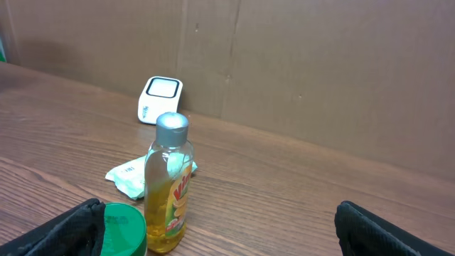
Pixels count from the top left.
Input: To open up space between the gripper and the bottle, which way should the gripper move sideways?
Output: right
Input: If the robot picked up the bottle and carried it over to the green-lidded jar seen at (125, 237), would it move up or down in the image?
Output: down
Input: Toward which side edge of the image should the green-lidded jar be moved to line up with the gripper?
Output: right
